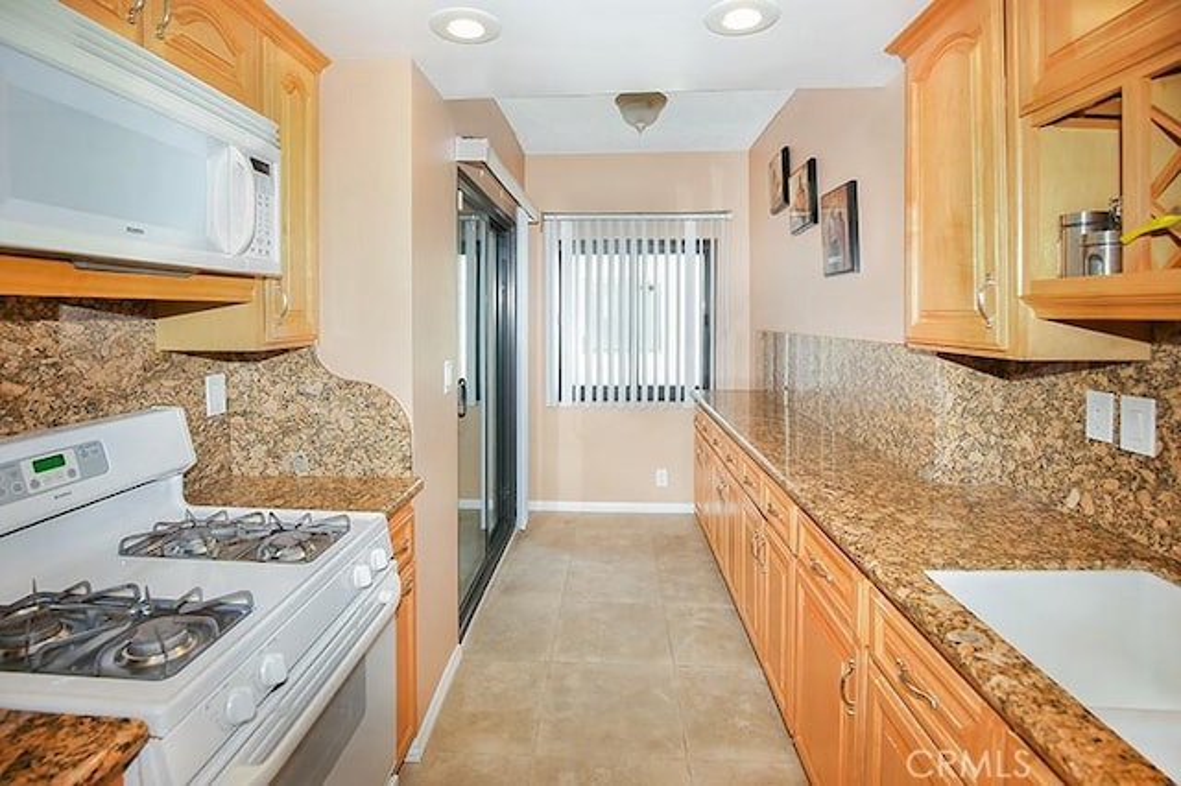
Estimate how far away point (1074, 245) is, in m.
1.355
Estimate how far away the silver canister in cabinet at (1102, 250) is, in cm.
126.7
